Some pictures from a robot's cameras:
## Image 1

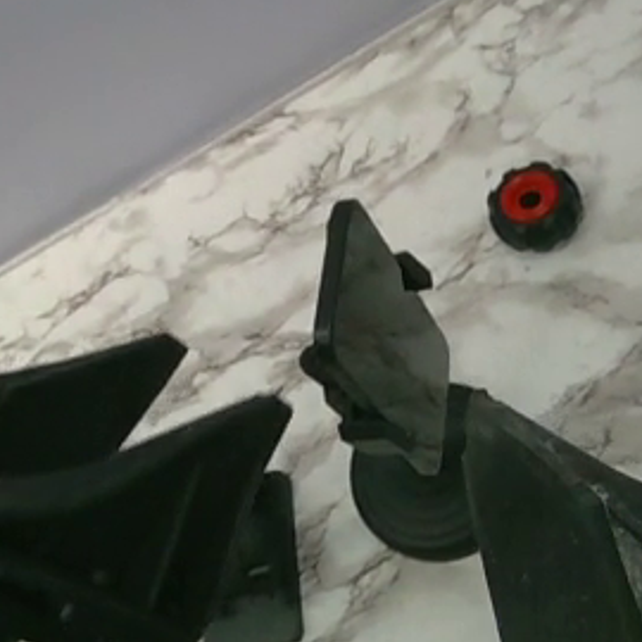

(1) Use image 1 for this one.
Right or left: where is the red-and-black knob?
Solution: right
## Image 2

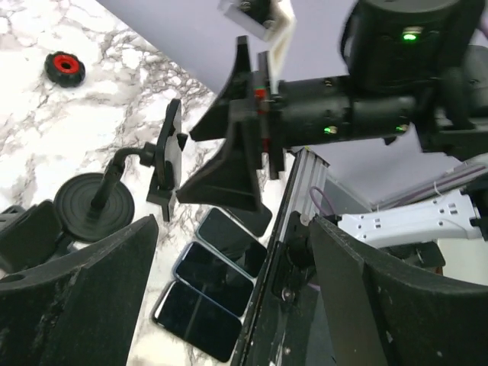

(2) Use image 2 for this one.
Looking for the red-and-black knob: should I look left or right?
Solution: left
